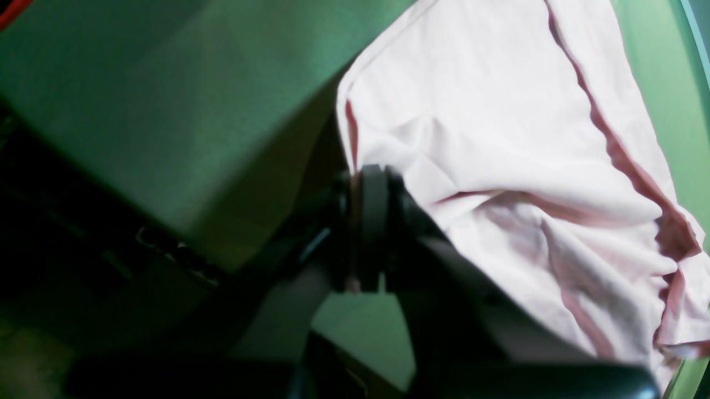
> Could you check if point column 288, row 294 is closer to the camera than 3 cm?
(a) No
(b) Yes
a
> Find the difference in distance from the camera, point column 668, row 226 versus point column 91, row 56.
(a) 20.7 cm
(b) 30.0 cm
a
> Distance of point column 644, row 62 from camera < 20 cm?
(a) Yes
(b) No
b
